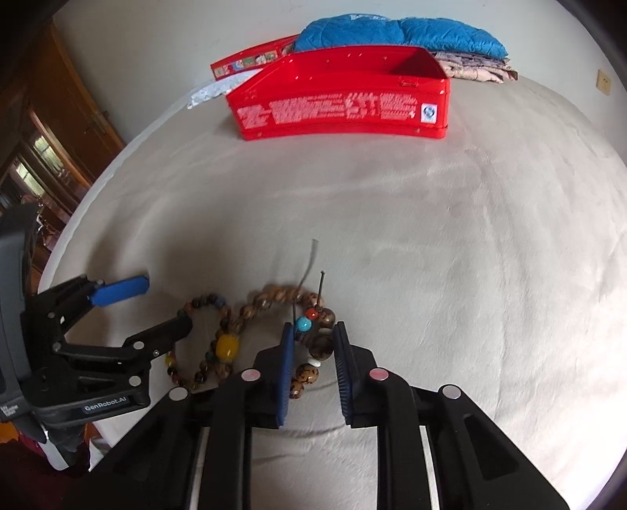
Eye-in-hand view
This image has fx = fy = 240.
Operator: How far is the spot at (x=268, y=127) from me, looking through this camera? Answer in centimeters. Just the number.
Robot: 24.4
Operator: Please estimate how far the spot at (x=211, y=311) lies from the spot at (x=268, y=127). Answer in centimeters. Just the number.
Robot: 21.3
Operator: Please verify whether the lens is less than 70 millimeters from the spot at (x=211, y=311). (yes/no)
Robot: no
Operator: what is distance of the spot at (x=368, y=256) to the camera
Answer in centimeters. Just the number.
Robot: 15.0
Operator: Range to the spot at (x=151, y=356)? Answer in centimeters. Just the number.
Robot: 11.2
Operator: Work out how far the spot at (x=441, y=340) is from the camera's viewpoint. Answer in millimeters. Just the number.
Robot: 115
